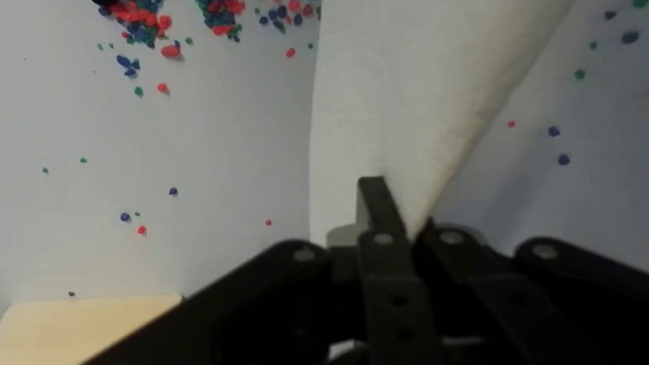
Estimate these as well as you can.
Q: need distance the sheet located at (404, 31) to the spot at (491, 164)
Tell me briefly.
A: It comes to 8.8 inches.
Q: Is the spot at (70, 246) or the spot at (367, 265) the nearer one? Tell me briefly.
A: The spot at (367, 265) is closer.
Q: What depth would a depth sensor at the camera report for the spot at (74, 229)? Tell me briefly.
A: Looks like 15.2 inches.
